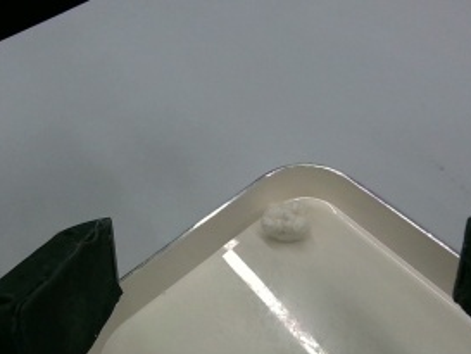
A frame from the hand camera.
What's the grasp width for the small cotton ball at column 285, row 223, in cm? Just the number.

2.1

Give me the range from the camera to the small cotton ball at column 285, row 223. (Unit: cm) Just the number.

17.0

